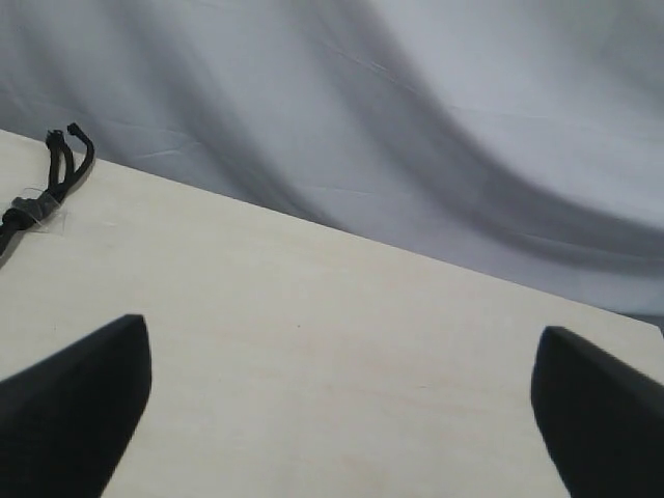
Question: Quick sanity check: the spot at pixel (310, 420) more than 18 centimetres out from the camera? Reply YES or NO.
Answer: YES.

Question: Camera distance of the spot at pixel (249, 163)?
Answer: Around 95.4 centimetres.

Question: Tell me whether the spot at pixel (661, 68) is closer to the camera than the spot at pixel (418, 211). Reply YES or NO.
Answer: YES.

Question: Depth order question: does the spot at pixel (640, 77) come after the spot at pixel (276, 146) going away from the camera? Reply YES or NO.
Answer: NO.

